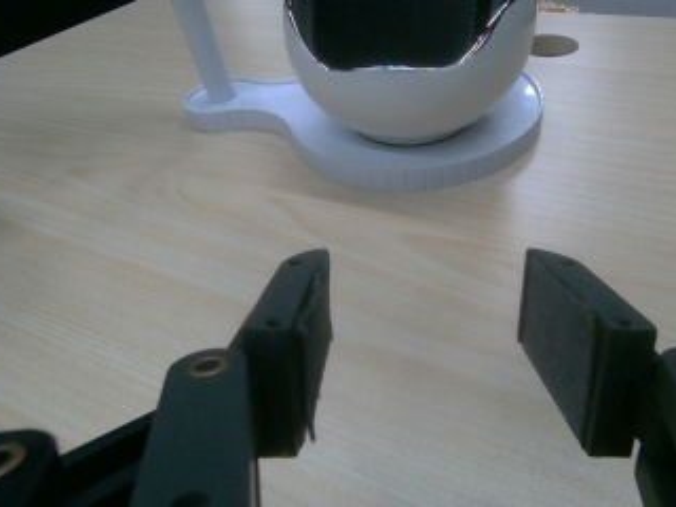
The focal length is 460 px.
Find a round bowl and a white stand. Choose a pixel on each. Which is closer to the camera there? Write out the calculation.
Round bowl: pixel (404, 70), depth ≈ 21.0 cm
White stand: pixel (233, 104), depth ≈ 33.0 cm
Comparison: 21.0 < 33.0
Closer to the camera: round bowl
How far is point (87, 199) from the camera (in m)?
0.294
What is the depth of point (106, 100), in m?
0.401
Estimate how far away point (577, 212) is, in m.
0.228
